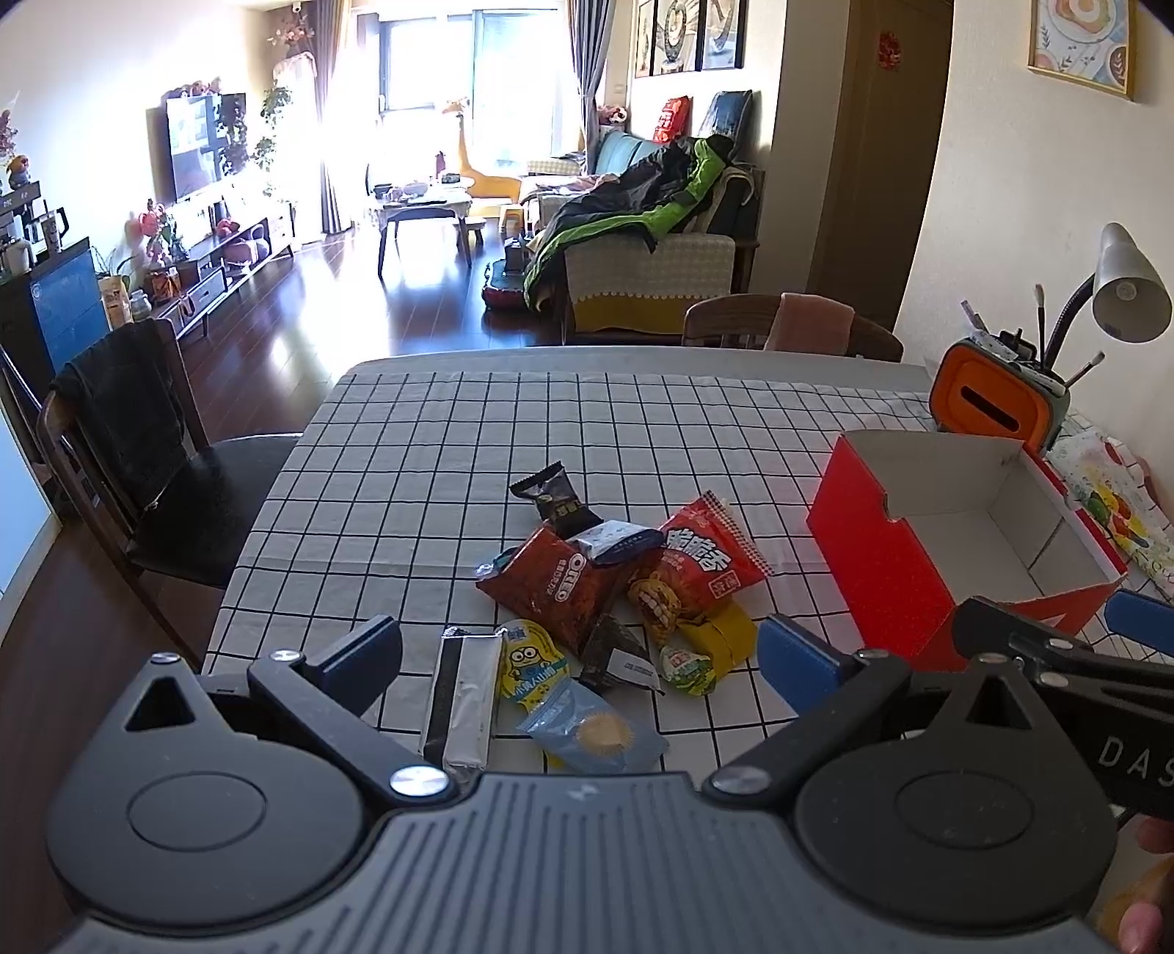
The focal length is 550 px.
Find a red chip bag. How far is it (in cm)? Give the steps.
Location: (704, 561)
Endpoints: (635, 605), (743, 529)
Size in the image = √((743 − 635)² + (605 − 529)²) = 132 px
Physical size ≈ 10.8 cm
Depth = focal length × physical size / size in the image = 550 × 10.8 / 132 = 45.0 cm
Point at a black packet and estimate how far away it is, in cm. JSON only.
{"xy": [555, 500], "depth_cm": 48.7}
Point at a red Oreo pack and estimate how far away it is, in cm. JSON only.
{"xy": [551, 583], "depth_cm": 40.5}
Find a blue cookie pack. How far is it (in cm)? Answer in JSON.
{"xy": [594, 734], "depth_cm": 32.0}
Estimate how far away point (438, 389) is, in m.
0.690
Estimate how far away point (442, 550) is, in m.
0.477
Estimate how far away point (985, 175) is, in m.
0.875
